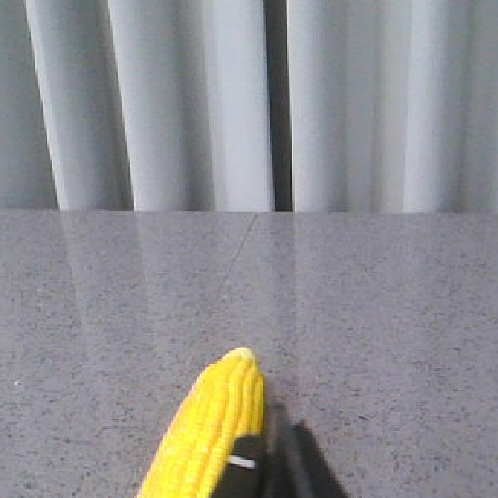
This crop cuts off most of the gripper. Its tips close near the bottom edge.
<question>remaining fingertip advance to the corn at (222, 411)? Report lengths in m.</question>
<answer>Looks like 0.241 metres.</answer>
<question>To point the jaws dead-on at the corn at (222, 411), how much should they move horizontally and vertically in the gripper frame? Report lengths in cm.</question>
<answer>Shift 2.6 centimetres to the left and 12.6 centimetres down.</answer>
